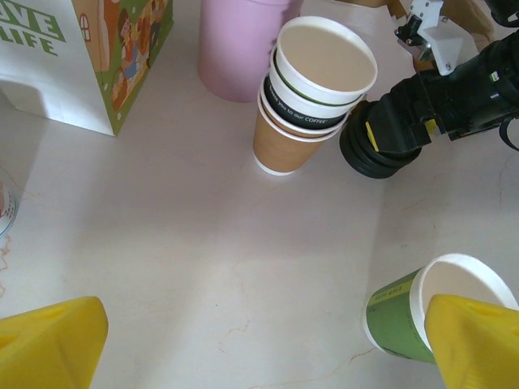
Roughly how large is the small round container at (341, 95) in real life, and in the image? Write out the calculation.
Actual size ~ 8.4 cm
Opposite edges: (280, 33), (368, 89)
Size in pixels = sqrt((368 - 280)**2 + (89 - 33)**2) = 104 px
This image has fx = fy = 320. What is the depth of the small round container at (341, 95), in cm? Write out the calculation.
Distance = focal length * actual size / size in pixels = 320 * 8.4 / 104 = 25.8 cm
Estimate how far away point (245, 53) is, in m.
0.35
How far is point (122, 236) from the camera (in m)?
0.31
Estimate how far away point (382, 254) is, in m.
0.36
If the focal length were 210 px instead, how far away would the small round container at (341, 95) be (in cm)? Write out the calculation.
Distance = focal length * actual size / size in pixels = 210 * 8.4 / 104 = 17.0 cm
